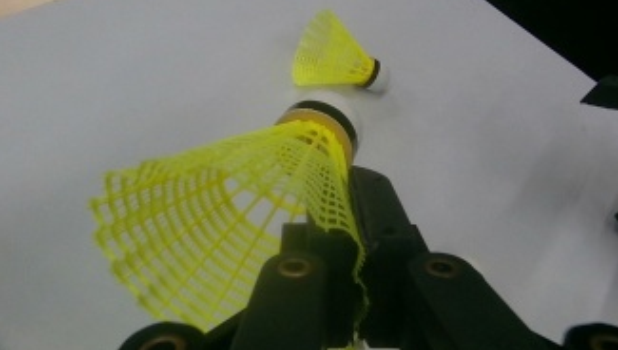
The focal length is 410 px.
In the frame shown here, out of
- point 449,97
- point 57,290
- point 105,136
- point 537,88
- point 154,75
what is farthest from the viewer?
point 537,88

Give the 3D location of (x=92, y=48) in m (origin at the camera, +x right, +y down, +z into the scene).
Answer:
(-0.172, -0.100, 0.324)

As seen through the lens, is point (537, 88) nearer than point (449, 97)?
No

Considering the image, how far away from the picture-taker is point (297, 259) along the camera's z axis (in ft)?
0.244

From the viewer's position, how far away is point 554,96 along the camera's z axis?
1.422ft

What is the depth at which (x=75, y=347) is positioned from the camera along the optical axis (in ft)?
0.731

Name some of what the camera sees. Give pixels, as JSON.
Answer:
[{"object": "shuttlecock", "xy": [234, 225]}]

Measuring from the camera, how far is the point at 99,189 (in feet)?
0.886

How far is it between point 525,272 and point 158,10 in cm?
37.4

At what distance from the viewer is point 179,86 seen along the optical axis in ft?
1.072

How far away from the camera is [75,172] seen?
0.272 metres

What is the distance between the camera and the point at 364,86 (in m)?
0.361

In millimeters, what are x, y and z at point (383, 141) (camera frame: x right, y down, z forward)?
(62, -28, 349)

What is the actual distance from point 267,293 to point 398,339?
31 mm

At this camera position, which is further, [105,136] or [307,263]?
[105,136]

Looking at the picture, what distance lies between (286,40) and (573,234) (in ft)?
0.990

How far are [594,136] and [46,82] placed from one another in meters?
0.495

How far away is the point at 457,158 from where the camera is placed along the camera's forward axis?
1.181 ft
